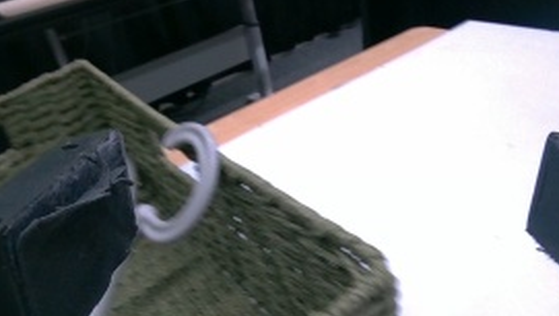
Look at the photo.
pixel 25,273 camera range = 0.06 m.
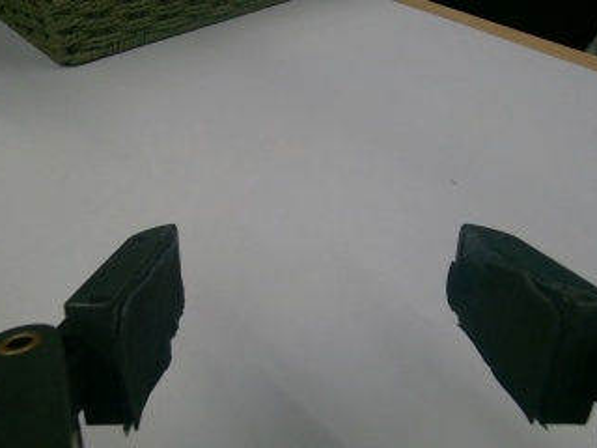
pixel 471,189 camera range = 0.23 m.
